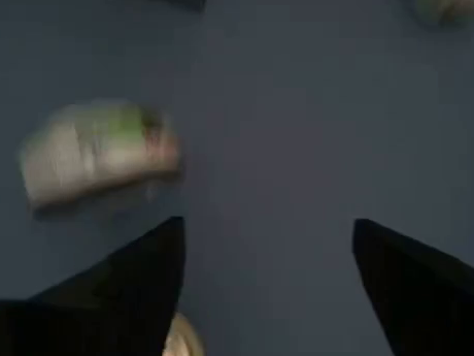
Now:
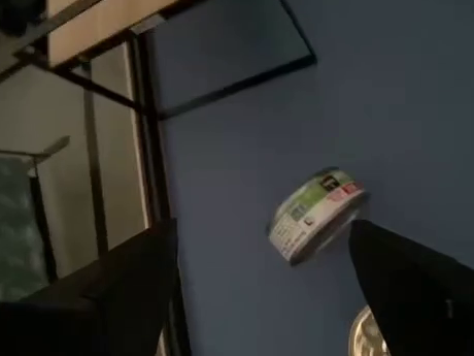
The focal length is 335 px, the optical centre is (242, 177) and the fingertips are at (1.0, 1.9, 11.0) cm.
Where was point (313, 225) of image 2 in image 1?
[102, 173]
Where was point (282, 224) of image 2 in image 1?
[57, 147]
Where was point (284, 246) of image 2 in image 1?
[43, 178]
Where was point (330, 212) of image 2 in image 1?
[131, 169]
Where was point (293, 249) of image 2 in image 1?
[54, 192]
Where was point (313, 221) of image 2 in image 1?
[105, 166]
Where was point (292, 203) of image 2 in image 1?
[86, 122]
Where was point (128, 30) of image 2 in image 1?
out of view
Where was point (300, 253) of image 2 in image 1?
[65, 204]
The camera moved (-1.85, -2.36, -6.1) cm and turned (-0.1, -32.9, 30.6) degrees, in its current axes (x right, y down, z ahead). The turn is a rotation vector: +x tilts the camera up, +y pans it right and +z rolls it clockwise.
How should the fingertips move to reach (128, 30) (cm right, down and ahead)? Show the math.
Match in image 1: out of view, so can't triangulate
Estimated depth ≈ 25.6 cm
Right of the camera = (x - centre x) * depth / focal length = (128 - 242) * 25.6 / 335 = -8.7 cm
Down from the camera = (y - centre y) * depth / focal length = (30 - 177) * 25.6 / 335 = -11.2 cm
Offset = (right, down, depth) - fingertips = (-8.7, -11.2, 25.6) - (1.0, 1.9, 11.0) = (-9.7, -13.1, 14.6) cm
Between the fingers? no
